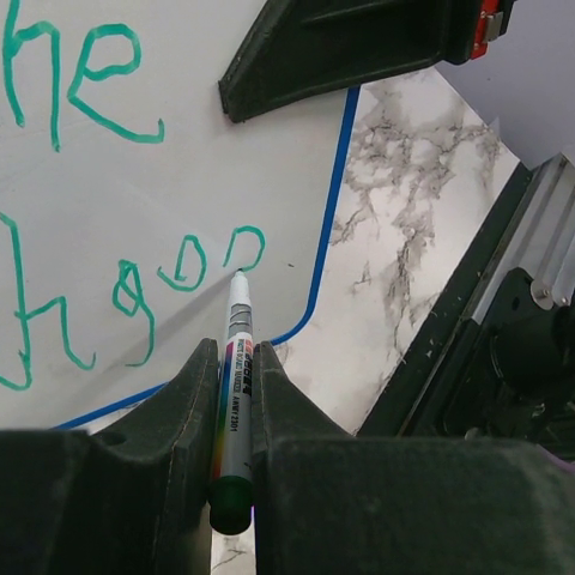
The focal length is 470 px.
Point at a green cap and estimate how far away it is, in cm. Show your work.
Position in the image: (229, 491)
Edges: (230, 476), (230, 534)
Apparent size = 534 - 476 = 58 px
Real size ≈ 1.1 cm
Depth = focal length × real size / apparent size = 470 × 1.1 / 58 = 8.9 cm
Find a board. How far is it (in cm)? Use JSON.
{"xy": [72, 198], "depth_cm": 15.0}
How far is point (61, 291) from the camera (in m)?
0.17
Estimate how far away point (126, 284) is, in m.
0.18
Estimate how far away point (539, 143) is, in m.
0.55
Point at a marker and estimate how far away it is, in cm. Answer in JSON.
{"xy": [232, 454], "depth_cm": 10.0}
